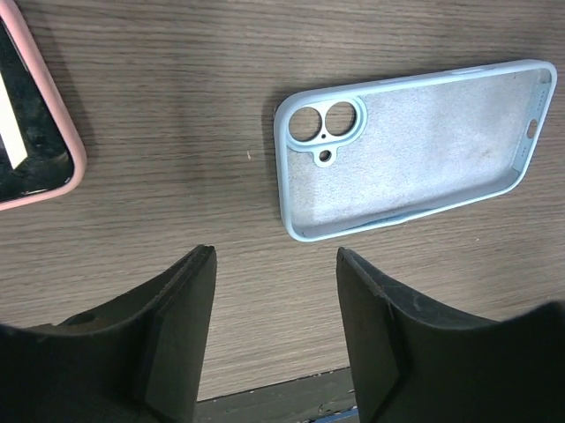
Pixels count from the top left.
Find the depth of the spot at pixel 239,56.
13.9 cm
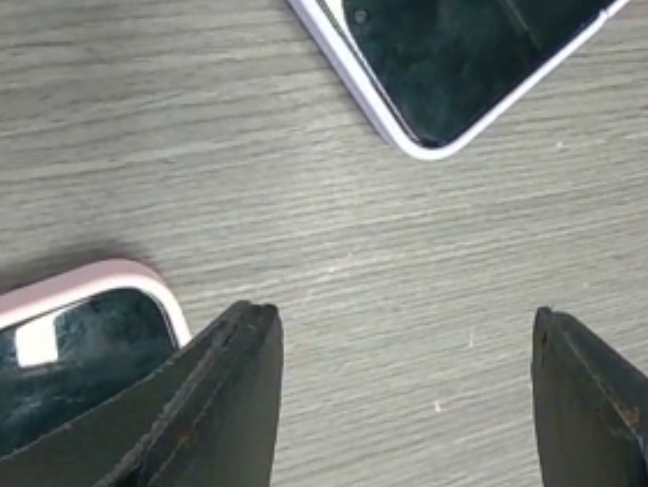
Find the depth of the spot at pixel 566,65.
25.0 cm
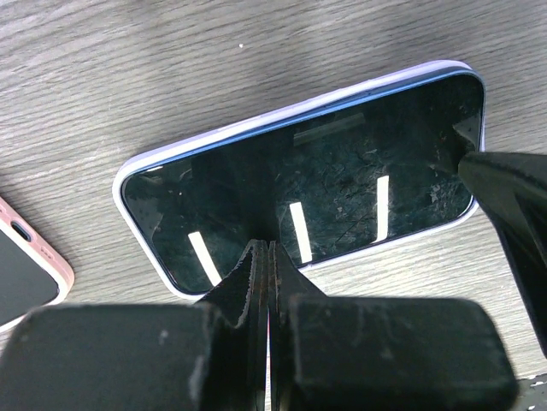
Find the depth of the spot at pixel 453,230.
17.2 cm
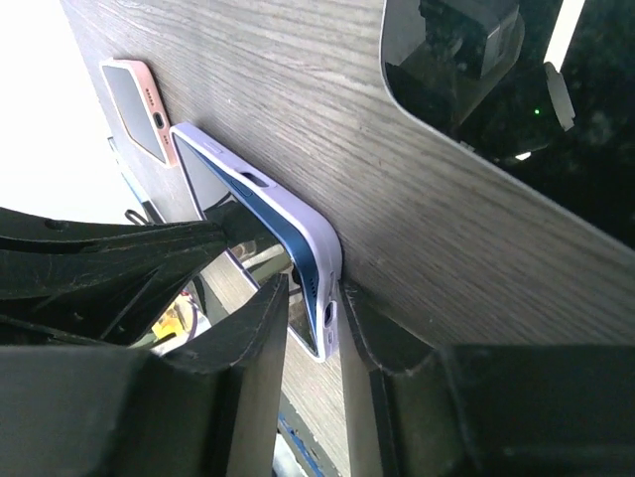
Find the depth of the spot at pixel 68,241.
17.1 cm
